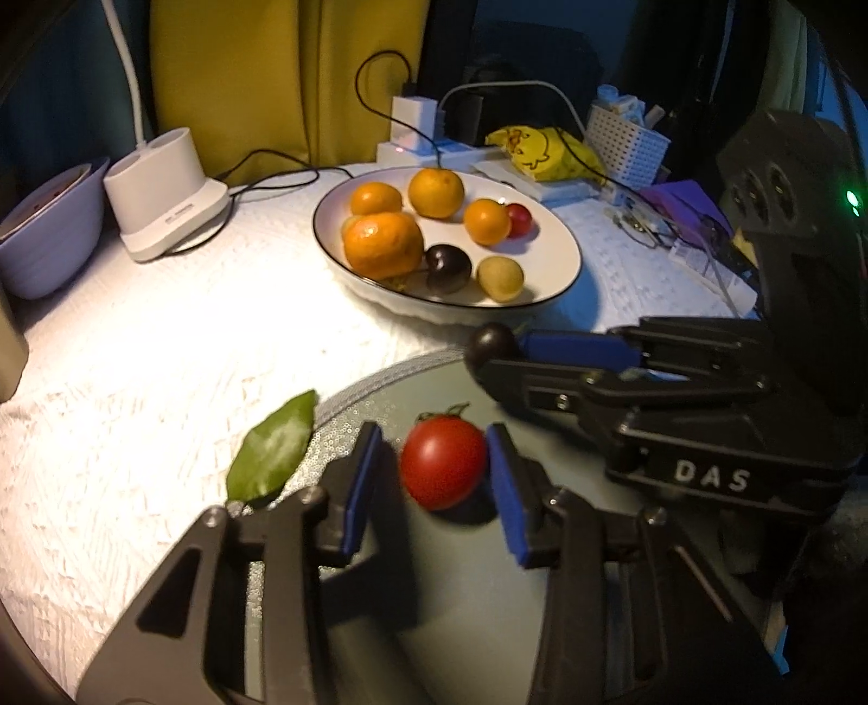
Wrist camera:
(1) Pushing the green leaf away from the red tomato located at (443,464): right or left, camera view?
[1] right
[2] left
Solution: 2
(2) If the picture were reflected across its vertical centre line, is the green leaf then to the right or left of the red tomato located at (443,464)?
[1] right
[2] left
Solution: 1
